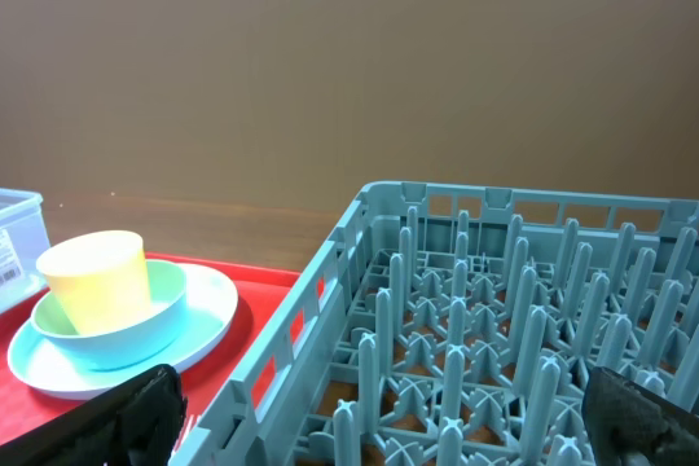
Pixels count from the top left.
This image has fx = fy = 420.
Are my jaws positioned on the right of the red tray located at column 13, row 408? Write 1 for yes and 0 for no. 1
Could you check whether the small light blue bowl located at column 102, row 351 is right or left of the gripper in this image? left
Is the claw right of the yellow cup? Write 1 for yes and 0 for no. 1
